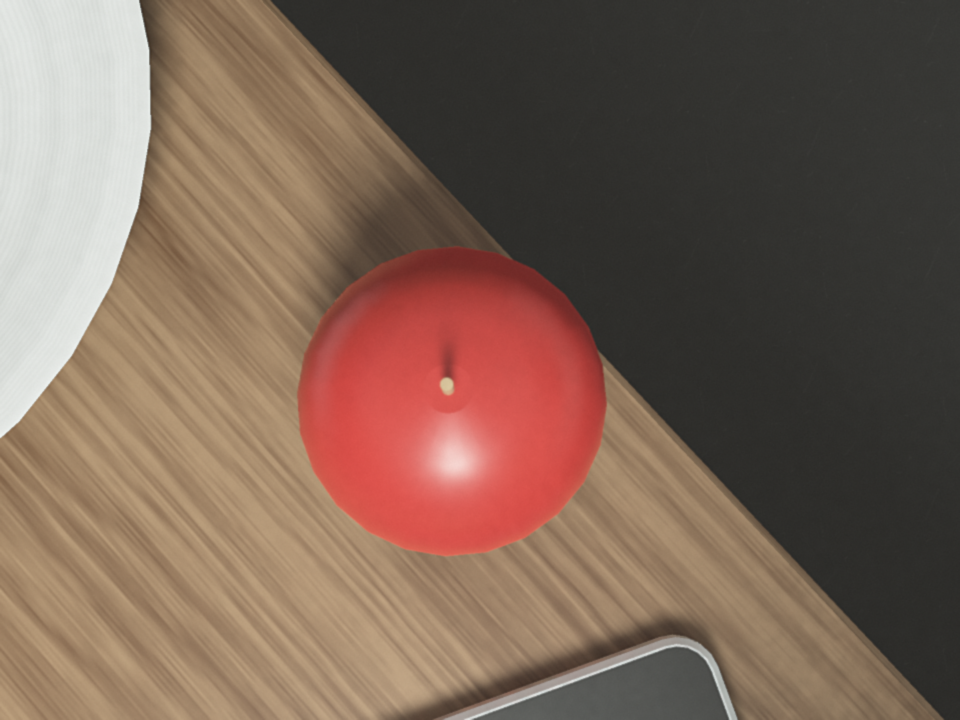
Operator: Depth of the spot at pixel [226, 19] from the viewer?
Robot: Around 32.1 cm.
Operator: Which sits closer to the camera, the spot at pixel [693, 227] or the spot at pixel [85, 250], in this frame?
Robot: The spot at pixel [85, 250].
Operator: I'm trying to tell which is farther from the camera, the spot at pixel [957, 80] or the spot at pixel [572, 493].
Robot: The spot at pixel [957, 80].
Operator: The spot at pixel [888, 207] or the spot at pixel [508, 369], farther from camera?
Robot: The spot at pixel [888, 207].
